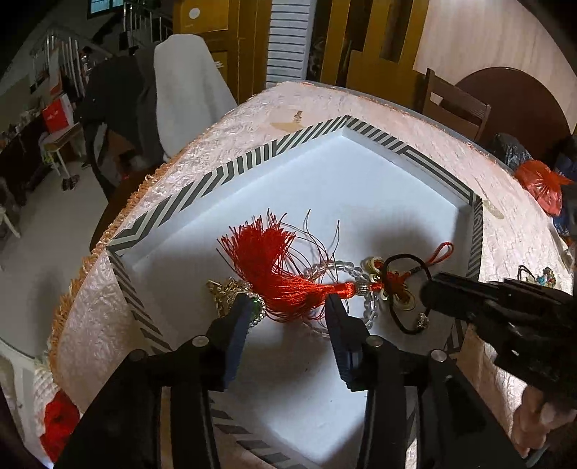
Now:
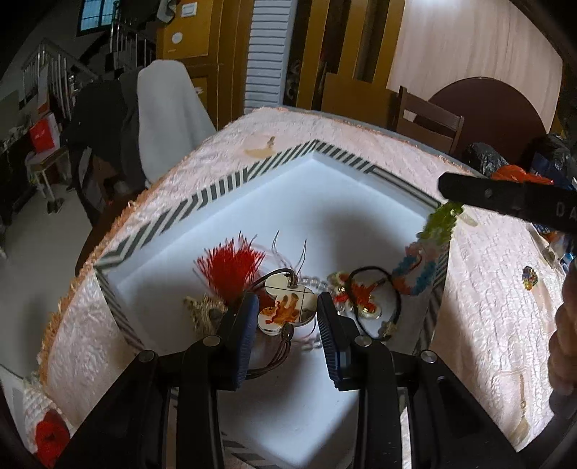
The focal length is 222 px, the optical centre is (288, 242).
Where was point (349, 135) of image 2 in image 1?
[378, 114]
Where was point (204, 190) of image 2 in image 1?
[230, 163]
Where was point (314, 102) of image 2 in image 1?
[338, 79]
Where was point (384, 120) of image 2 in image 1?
[410, 101]
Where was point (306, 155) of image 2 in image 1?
[336, 131]
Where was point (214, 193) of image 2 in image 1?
[240, 166]
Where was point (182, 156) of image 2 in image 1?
[204, 128]
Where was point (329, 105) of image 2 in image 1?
[354, 83]
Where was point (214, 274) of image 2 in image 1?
[239, 255]
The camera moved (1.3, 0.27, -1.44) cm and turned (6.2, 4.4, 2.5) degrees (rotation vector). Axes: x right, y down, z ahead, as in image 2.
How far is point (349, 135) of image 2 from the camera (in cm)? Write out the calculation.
Same point in image 1: (378, 114)
Lens distortion: too large to triangulate
Depth by eye ≈ 46.8 cm
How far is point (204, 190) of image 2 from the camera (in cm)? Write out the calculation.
Same point in image 1: (230, 163)
Lens distortion: too large to triangulate
Depth by eye ≈ 19.4 cm
